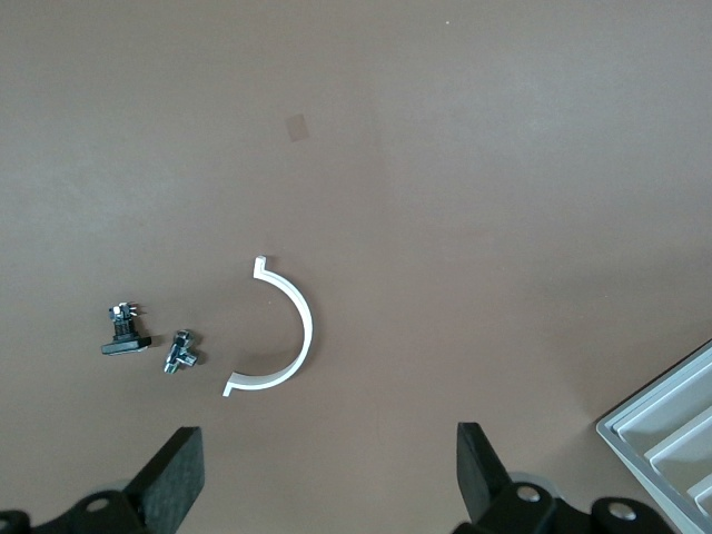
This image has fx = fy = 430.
Would pixel (447, 377) be more than 340 mm from the camera in this shot? Write 1 for yes and 0 for no.
1
Tell me how far into the scene pixel (480, 249) sits, measured from the camera.
551 mm
Estimate how far from the lens pixel (609, 129) is.
521 mm
Checking: how far is pixel (265, 213) from my camera right now?
547 mm
I'd like to know the distance between pixel (177, 40) and pixel (690, 456).
770 mm
